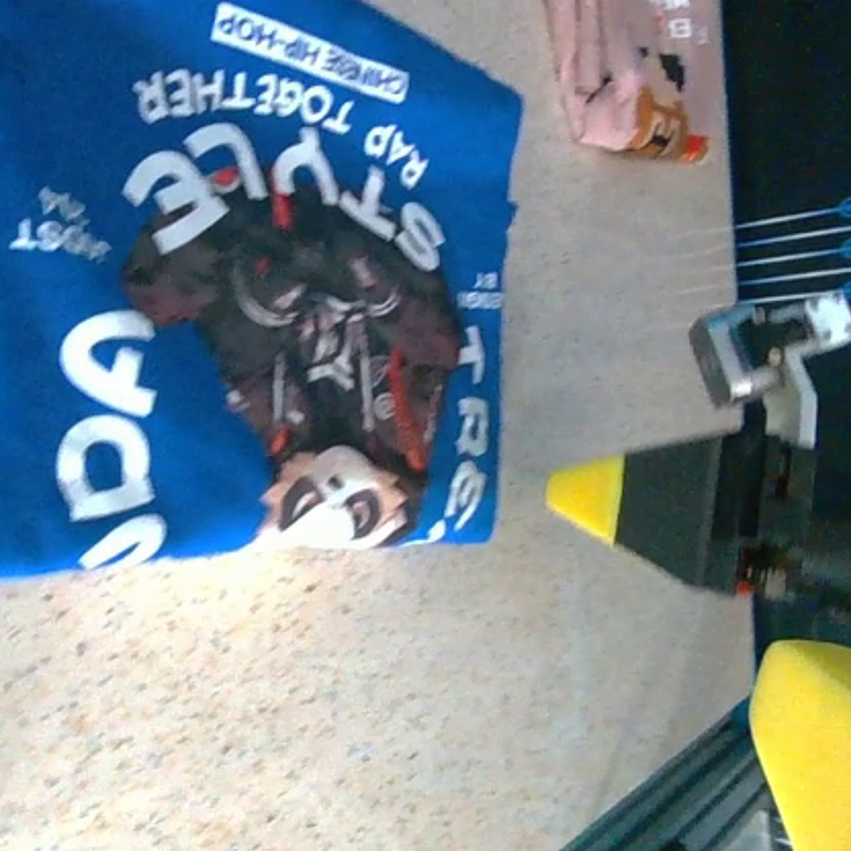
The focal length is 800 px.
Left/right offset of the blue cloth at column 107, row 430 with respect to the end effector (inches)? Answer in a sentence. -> My estimate is 2.8 in to the left.
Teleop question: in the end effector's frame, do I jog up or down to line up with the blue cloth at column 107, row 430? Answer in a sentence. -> Shift down.
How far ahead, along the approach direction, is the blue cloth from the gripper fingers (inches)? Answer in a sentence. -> That'd be 5.1 in.
